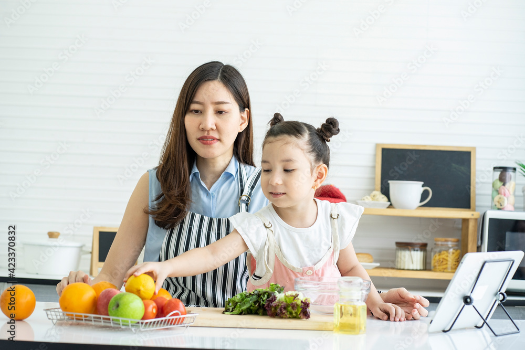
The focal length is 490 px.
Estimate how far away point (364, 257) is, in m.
3.584
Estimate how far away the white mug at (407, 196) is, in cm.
369.3
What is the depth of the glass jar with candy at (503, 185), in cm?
367.4
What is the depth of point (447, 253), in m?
3.646
